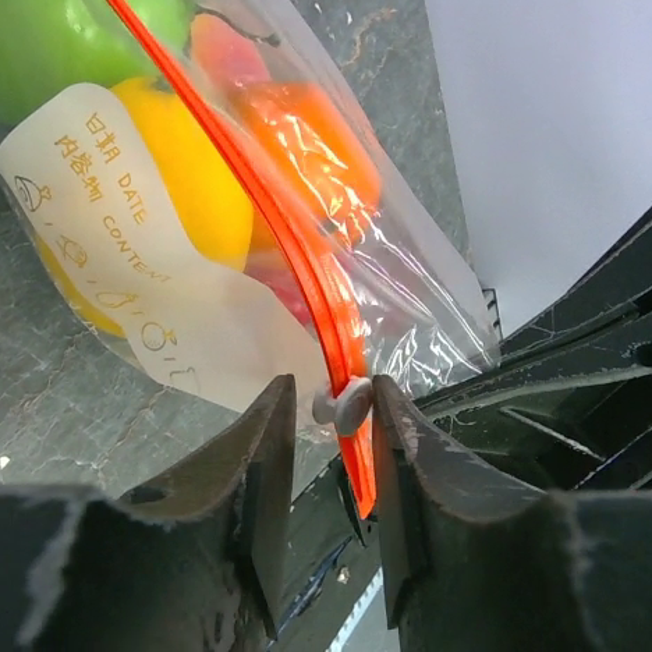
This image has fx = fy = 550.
### Should you shift left or right to be lined up with the yellow fruit located at (172, 146)? Reply in plain English.
For the yellow fruit located at (172, 146), it's left.

### What lateral correction lines the TCP up with the green fruit located at (11, 45)? Reply in plain English.
Estimate: 9.4 centimeters left.

### I need the approach-axis distance from the fingertips to the yellow fruit located at (172, 146). Reply in plain English.
Roughly 5.2 centimeters ahead of the tips.

### find the forward offset of the green fruit located at (11, 45) from the fingertips along the approach axis
Reply in plain English.
It's 8.4 centimeters.

